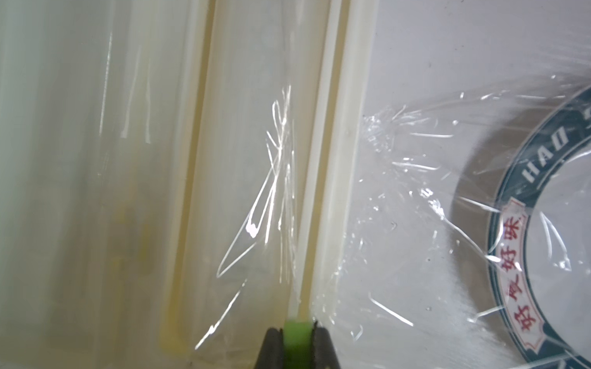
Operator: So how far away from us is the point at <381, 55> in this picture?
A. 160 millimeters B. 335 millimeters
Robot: A
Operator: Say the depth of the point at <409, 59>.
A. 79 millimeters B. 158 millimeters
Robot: B
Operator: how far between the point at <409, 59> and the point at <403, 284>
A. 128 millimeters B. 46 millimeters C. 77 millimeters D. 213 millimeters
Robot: A
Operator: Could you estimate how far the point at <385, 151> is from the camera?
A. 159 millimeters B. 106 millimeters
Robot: A
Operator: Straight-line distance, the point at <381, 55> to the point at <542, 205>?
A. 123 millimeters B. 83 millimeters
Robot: A
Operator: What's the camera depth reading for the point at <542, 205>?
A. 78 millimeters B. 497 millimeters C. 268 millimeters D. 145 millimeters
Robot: D
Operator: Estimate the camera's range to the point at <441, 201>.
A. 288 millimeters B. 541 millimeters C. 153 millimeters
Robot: C
